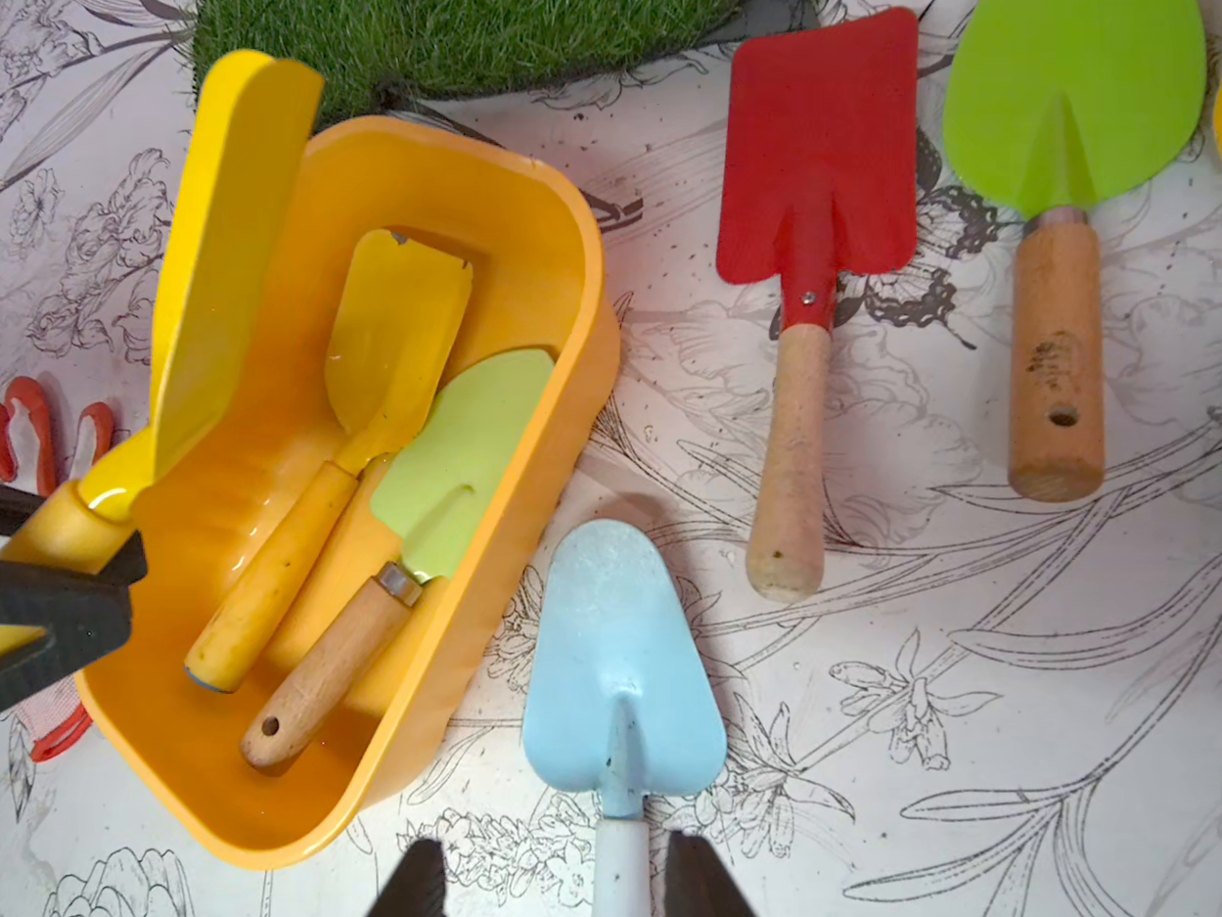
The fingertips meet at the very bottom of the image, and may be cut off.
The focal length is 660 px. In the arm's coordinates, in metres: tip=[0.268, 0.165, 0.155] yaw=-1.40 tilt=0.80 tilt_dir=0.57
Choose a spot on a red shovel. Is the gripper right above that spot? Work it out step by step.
Red shovel: pixel (815, 148)
Going straight down, the gripper lands at: (715, 774)
Error right in the picture ≈ 0.049 m
Error up in the picture ≈ 0.206 m
Picture right, in the arm's axes = (cos(yaw), sin(yaw)) = (cos(-1.40), sin(-1.40)) = (0.170, -0.985)
Picture up, in the arm's axes = (-sin(yaw), cos(yaw)) = (0.985, 0.170)
Move = error right * picture right + error up * picture up = 0.049 * (0.170, -0.985) + 0.206 * (0.985, 0.170) = (0.211, -0.013) m
Target = tip + move = (0.268, 0.165) + (0.211, -0.013) = (0.479, 0.152) m
Length of the move = sqrt(0.211^2 + (-0.013)^2) = 0.211 m
Lined up (within 0.02 m)? 0.211 >= 0.02, so no
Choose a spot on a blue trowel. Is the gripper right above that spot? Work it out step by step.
Blue trowel: pixel (625, 666)
Going straight down, the gripper lands at: (715, 774)
Error right in the picture ≈ -0.030 m
Error up in the picture ≈ 0.033 m
Picture right, in the arm's axes = (cos(yaw), sin(yaw)) = (cos(-1.40), sin(-1.40)) = (0.170, -0.985)
Picture up, in the arm's axes = (-sin(yaw), cos(yaw)) = (0.985, 0.170)
Move = error right * picture right + error up * picture up = -0.030 * (0.170, -0.985) + 0.033 * (0.985, 0.170) = (0.027, 0.035) m
Target = tip + move = (0.268, 0.165) + (0.027, 0.035) = (0.295, 0.200) m
Length of the move = sqrt(0.027^2 + 0.035^2) = 0.044 m
Lined up (within 0.02 m)? 0.044 >= 0.02, so no
